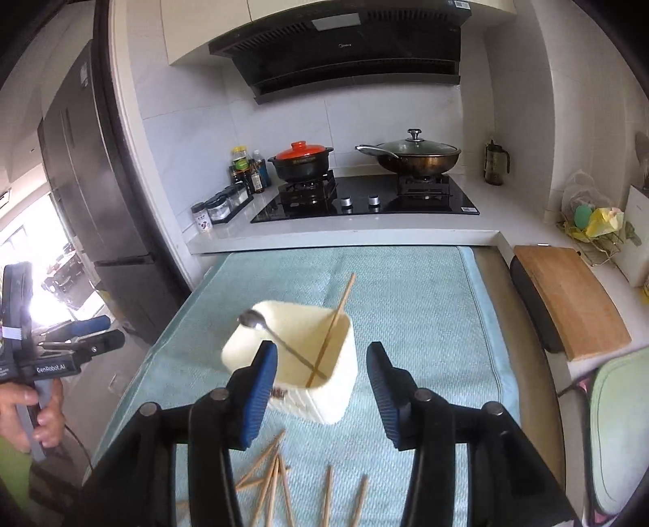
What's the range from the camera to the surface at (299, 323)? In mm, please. approx. 376 mm
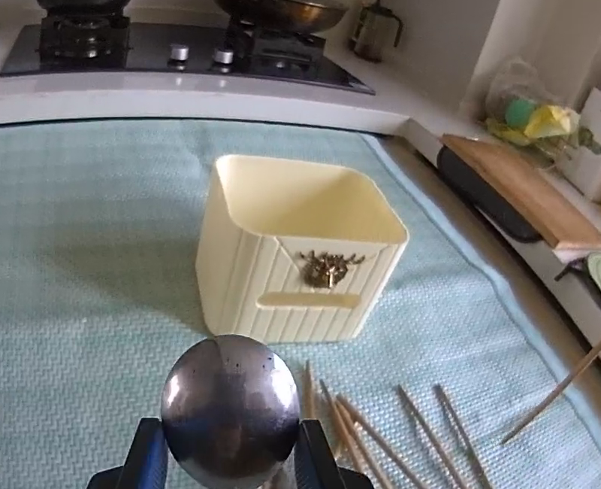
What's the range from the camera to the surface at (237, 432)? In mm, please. approx. 102 mm
